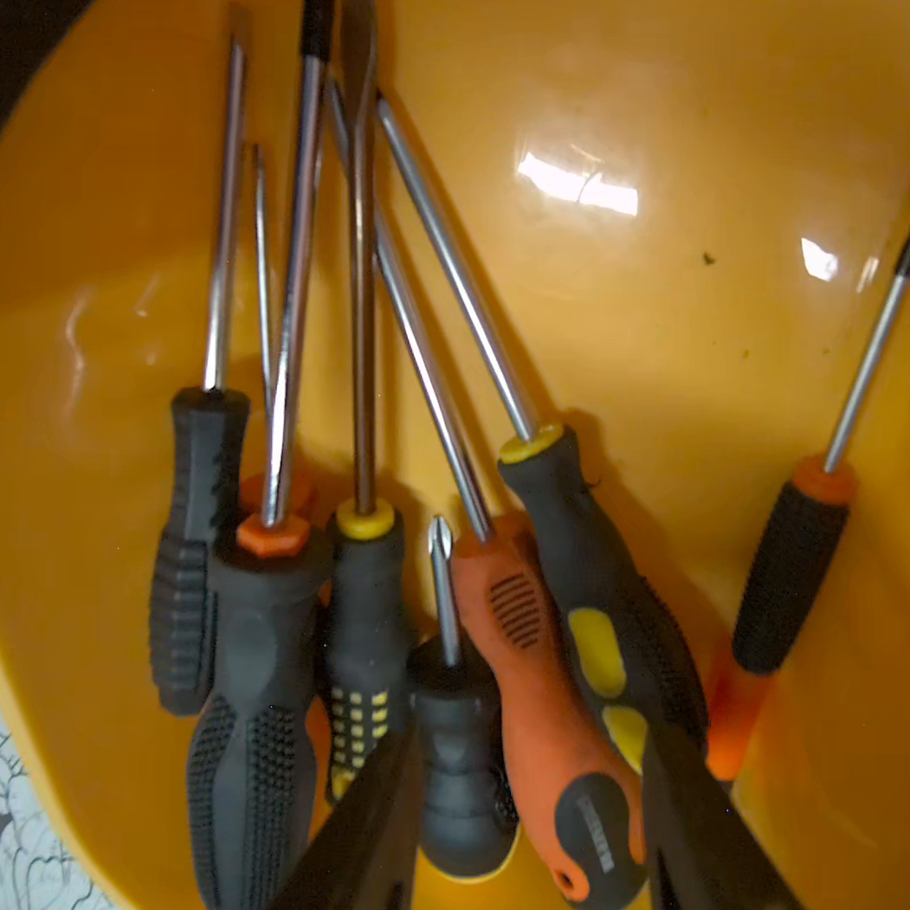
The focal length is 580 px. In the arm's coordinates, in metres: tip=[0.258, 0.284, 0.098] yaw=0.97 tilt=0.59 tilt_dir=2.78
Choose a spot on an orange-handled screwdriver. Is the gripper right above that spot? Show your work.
Orange-handled screwdriver: at (545, 677)
Going straight down, the gripper lands at: (559, 693)
Offset right in the image ≈ -0.004 m
Offset up in the image ≈ 0.004 m
Image right, in the arm's axes = (cos(yaw), sin(yaw)) = (cos(0.97), sin(0.97)) = (0.565, 0.825)
Image up, in the arm's axes = (-sin(yaw), cos(yaw)) = (-0.825, 0.565)
Move = offset right · image right + offset up · image up = -0.004 · (0.565, 0.825) + 0.004 · (-0.825, 0.565) = (-0.006, -0.001) m
Goal = tip + move = (0.258, 0.284) + (-0.006, -0.001) = (0.252, 0.283) m
Length of the move = √((-0.006)² + (-0.001)²) = 0.006 m
Lined up (within 0.02 m)? 0.006 < 0.02, so yes
